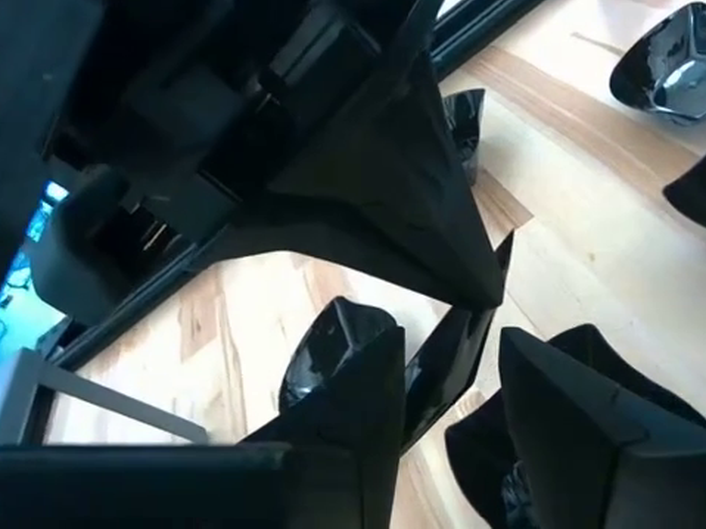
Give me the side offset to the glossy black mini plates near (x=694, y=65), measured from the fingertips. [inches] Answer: 6.3 inches to the right
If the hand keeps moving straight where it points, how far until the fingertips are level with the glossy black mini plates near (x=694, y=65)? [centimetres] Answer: 21.2 centimetres
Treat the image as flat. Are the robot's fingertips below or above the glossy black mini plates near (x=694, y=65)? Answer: below
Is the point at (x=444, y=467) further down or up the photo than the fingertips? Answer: down
